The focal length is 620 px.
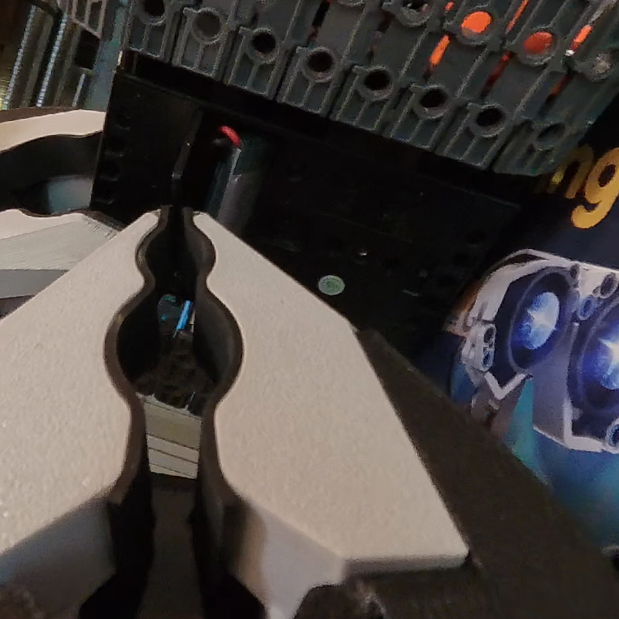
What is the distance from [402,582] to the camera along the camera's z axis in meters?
0.07

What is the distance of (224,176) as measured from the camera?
6.02 inches

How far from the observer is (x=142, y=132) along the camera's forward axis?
0.491 feet

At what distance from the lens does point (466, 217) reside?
167 mm

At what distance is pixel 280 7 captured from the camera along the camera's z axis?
0.396 ft

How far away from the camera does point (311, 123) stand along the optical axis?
15.0 cm

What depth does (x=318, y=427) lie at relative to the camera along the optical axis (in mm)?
82
